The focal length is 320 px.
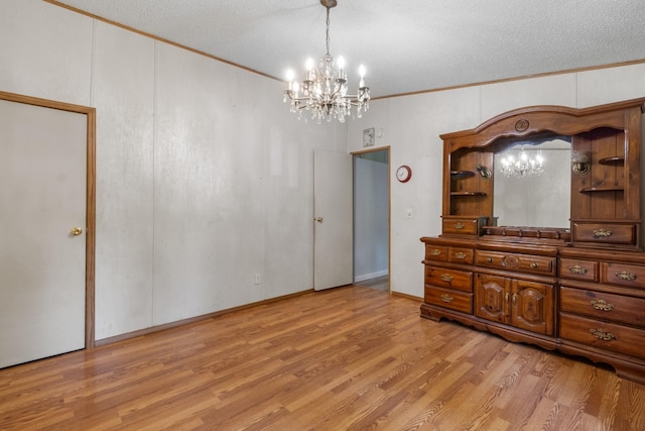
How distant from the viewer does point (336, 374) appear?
7.38ft

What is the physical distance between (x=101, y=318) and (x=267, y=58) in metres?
2.89

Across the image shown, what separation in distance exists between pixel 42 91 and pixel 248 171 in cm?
183

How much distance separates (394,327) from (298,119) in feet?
9.05

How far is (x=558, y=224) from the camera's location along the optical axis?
303cm

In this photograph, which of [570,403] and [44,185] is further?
[44,185]

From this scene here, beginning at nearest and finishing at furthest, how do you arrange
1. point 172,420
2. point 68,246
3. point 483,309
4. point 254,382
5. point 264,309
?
point 172,420
point 254,382
point 68,246
point 483,309
point 264,309

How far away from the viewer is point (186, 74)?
3.16 metres

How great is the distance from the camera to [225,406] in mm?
1894

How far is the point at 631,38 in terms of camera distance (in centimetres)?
260

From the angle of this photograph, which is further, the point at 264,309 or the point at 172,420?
the point at 264,309

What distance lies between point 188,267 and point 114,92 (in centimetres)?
172

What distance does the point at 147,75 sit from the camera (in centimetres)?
292

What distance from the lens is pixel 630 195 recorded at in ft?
8.22

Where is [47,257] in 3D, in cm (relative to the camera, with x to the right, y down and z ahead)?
(-213, 33, 246)

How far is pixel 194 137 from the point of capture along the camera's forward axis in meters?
3.22

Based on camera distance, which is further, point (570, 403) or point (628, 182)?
point (628, 182)

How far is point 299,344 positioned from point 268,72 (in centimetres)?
296

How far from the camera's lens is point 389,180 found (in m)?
4.42

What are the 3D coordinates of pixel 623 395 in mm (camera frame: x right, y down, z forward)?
(1921, 1145, 2023)

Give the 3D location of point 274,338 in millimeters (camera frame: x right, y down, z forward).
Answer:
(-432, 1109, 2857)

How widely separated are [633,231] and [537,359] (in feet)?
4.07

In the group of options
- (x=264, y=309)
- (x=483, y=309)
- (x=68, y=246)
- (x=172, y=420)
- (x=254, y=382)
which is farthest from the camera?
(x=264, y=309)
